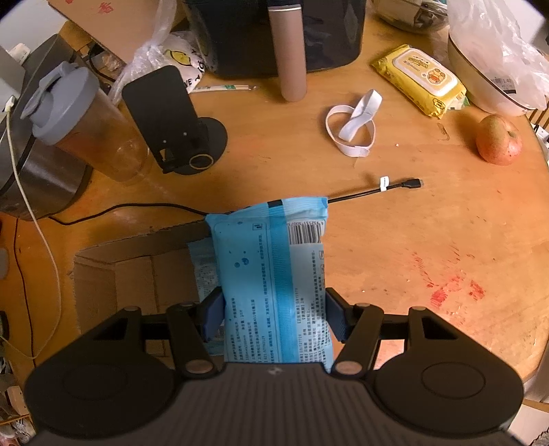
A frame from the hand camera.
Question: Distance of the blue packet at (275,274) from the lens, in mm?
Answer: The camera is 129 millimetres from the blue packet at (275,274).

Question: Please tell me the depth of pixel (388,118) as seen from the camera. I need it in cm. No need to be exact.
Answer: It's about 30 centimetres away.

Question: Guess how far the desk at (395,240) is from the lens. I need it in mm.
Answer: About 267 millimetres.

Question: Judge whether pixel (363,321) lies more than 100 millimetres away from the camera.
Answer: no

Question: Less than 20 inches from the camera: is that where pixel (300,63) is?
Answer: yes

